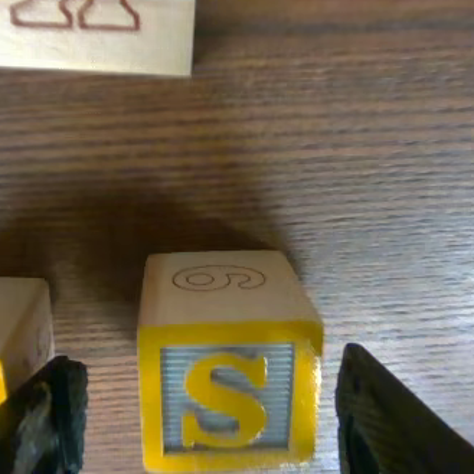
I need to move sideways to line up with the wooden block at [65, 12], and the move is 16 mm left.
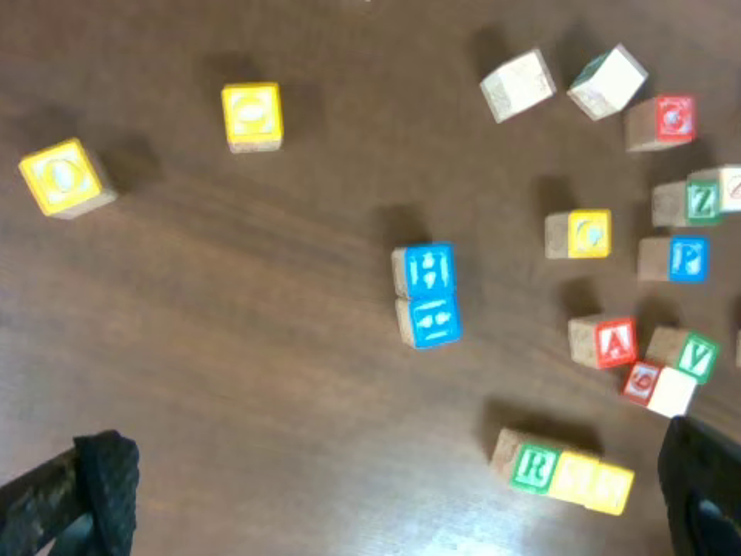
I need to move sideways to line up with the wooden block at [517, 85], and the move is 85 mm right.
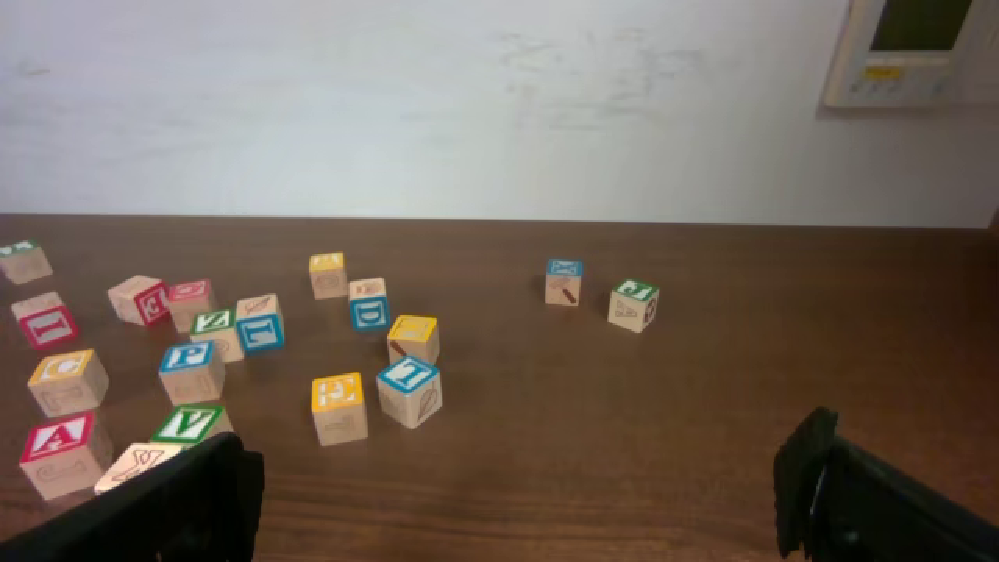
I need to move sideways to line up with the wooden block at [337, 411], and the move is 96 mm left.
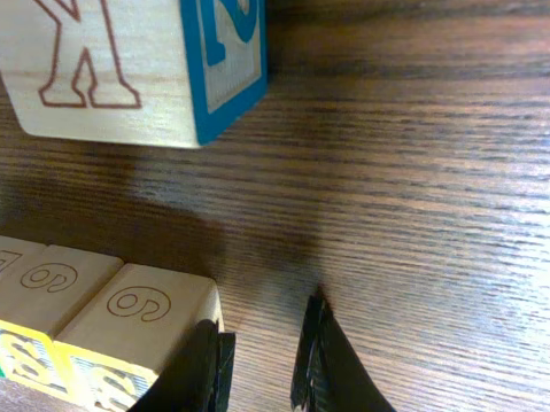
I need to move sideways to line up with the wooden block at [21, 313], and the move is 58 mm left.
